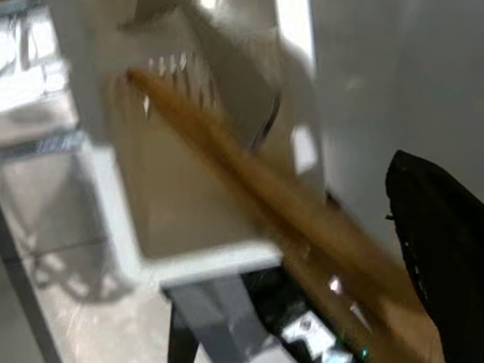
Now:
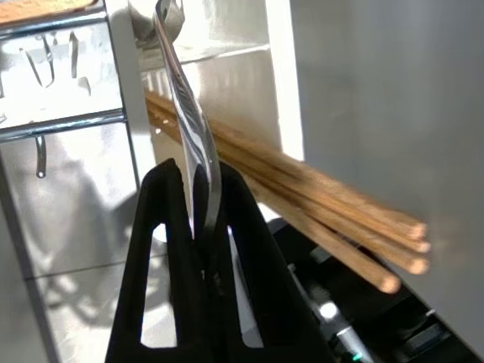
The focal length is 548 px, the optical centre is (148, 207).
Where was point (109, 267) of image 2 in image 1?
[99, 243]
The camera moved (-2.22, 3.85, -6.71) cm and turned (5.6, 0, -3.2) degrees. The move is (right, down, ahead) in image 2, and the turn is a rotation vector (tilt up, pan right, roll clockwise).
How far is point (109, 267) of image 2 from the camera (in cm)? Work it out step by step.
Match in image 1: (99, 243)
Lens distortion: small
Without the rotation = (99, 243) rotated by (-5.6, 0, 3.2) degrees = (95, 294)
Disparity in y = 294 − 267 = 27 px
Pixels from centre = 294 − 207 = 87 px
Depth = (focal length × move down − pixels from centre × move ahead) ÷ disparity = (548 × 3.85 − 87 × (-6.71)) ÷ 27 = (2109.8 − (-583.77)) ÷ 27 = 2693.57 ÷ 27 = 99.8 cm
